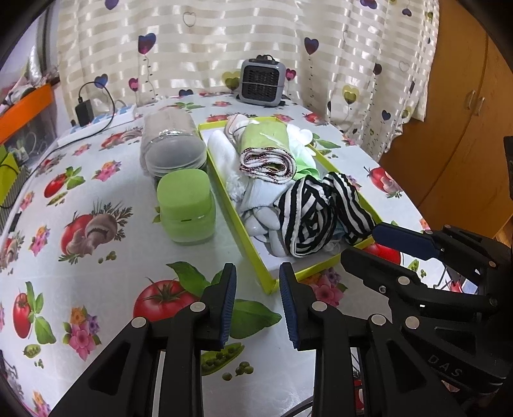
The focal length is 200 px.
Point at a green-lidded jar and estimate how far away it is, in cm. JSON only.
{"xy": [184, 193], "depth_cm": 15.5}
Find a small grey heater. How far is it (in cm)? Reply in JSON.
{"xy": [262, 75], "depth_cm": 41.4}
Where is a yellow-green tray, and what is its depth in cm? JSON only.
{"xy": [269, 284], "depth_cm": 15.0}
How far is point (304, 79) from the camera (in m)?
0.553
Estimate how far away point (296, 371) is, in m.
0.124
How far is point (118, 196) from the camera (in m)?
0.224
